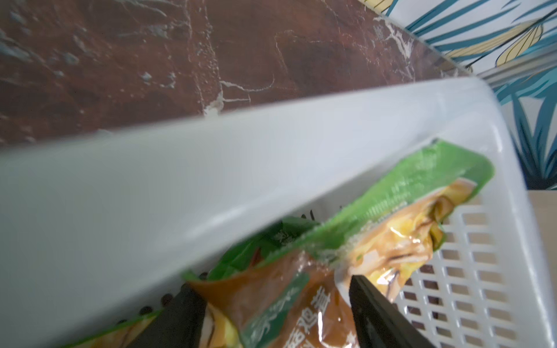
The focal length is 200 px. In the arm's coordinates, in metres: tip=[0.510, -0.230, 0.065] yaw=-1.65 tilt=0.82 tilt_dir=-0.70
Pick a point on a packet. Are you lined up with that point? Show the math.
Packet: at (285, 301)
Spot straight below the gripper: (278, 283)
Offset right in the image ≈ -0.005 m (measured parallel to the ground, though from here the point appears right of the landing spot)
Offset up in the image ≈ -0.002 m
Image right, in the arm's axes = (cos(yaw), sin(yaw)) = (cos(-1.65), sin(-1.65)) = (-0.079, -0.997)
Image up, in the arm's axes = (-sin(yaw), cos(yaw)) = (0.997, -0.079)
Move = offset right · image right + offset up · image up = -0.005 · (-0.079, -0.997) + (-0.002) · (0.997, -0.079) = (-0.002, 0.005) m
Target = tip + move = (0.510, -0.230) + (-0.002, 0.005) = (0.508, -0.225) m
Distance to move = √((-0.002)² + 0.005²) = 0.005 m
Lined up (within 0.02 m)? 0.005 < 0.02, so yes
